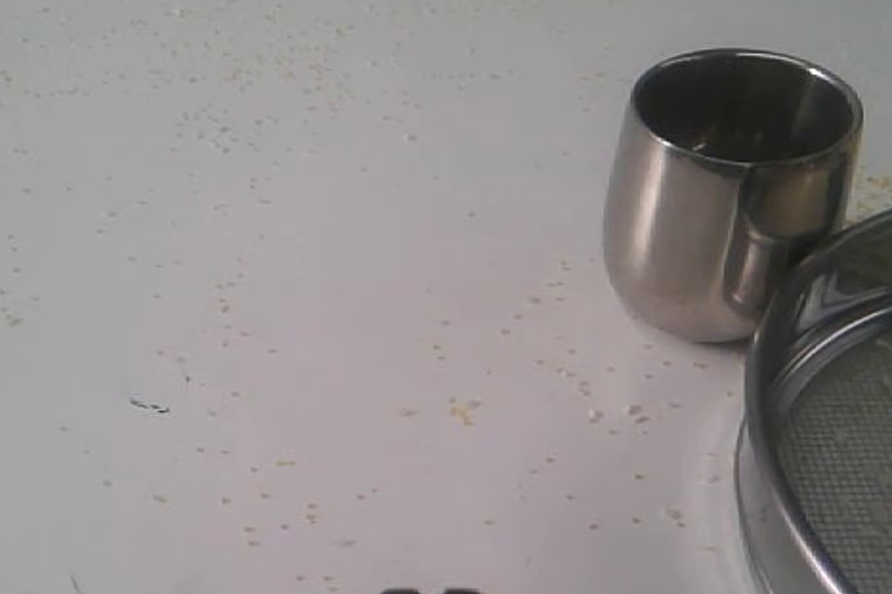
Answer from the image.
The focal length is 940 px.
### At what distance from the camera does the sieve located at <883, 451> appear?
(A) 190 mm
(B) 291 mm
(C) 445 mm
B

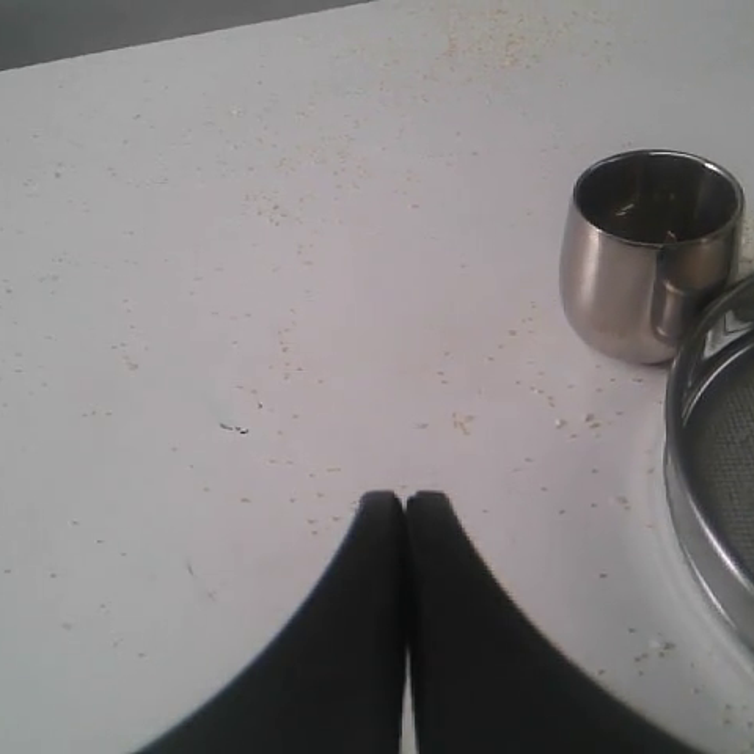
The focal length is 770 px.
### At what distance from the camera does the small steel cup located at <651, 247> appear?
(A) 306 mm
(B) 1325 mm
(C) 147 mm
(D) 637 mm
A

